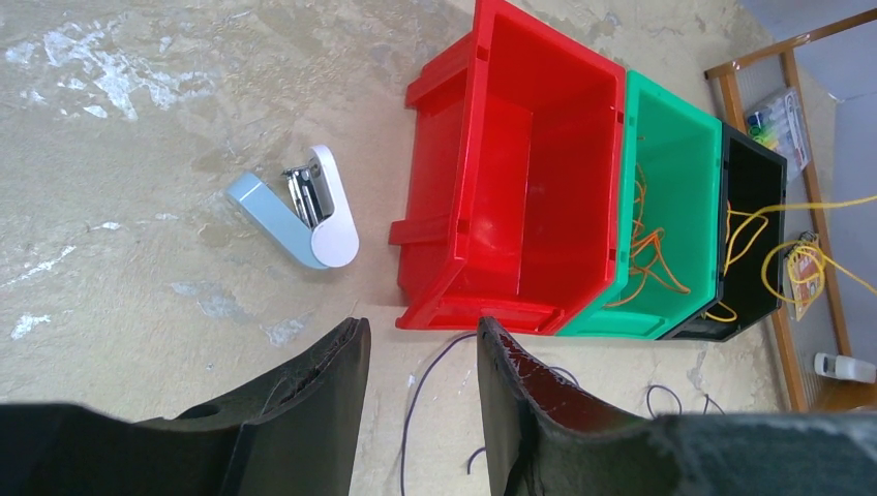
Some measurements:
Would the hand remain short of the green bin seen at (671, 133) following a 370 millimetres forward move along its axis? (Y/N) N
What distance along the pointing axis separates the jaws from the red bin seen at (507, 237)? No need to be exact. ~150 millimetres
What's the lateral misalignment of the red bin seen at (507, 237) relative to the jaws? No need to be exact. Right by 54 millimetres
left or right for the black bin seen at (756, 165) Right
Need depth of the black bin seen at (756, 165) from the camera. No need to be exact. ~409 millimetres
Horizontally speaking, is the green bin seen at (671, 133) right of the tool tip? (Y/N) Y
